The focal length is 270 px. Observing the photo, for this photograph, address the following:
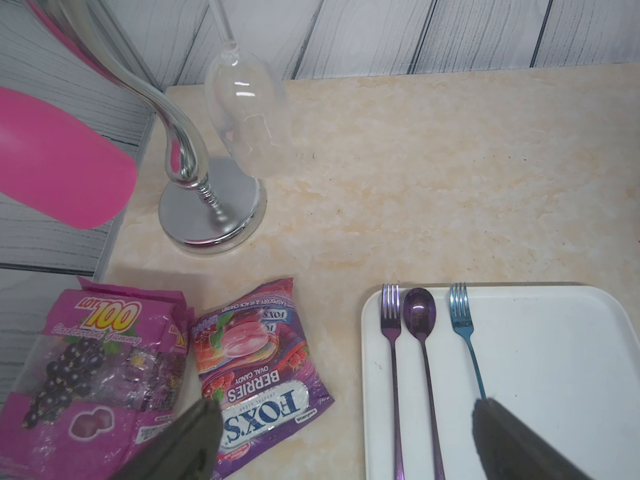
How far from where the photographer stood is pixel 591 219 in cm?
34.7

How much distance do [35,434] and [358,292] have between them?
32.5 cm

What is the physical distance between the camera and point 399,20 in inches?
18.63

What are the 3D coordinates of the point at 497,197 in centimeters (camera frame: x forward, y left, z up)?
(37.6, -25.8, 5.7)

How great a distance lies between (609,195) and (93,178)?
621mm

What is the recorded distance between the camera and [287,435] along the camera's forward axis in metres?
0.263

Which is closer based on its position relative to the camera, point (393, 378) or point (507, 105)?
point (393, 378)

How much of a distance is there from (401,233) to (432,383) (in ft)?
0.574

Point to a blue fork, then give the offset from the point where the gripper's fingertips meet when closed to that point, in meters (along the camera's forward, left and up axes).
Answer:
(462, 328), offset (0.200, -0.156, -0.040)

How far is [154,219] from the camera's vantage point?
16.20 inches

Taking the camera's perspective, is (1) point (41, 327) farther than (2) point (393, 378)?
Yes

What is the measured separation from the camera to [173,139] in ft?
1.008

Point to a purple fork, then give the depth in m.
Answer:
(391,328), 0.298 m

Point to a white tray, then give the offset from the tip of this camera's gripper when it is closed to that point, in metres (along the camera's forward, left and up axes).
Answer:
(568, 374), offset (0.175, -0.263, -0.081)

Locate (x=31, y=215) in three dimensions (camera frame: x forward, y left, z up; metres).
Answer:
(0.359, 0.356, 0.028)

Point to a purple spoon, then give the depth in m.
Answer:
(420, 315), 0.293 m

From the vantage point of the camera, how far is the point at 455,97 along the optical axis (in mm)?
474

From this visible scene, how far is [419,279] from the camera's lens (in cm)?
33.1

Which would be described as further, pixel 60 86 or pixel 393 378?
pixel 60 86

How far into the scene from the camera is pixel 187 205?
39.1 cm

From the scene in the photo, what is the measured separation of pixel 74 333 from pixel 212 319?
124 millimetres
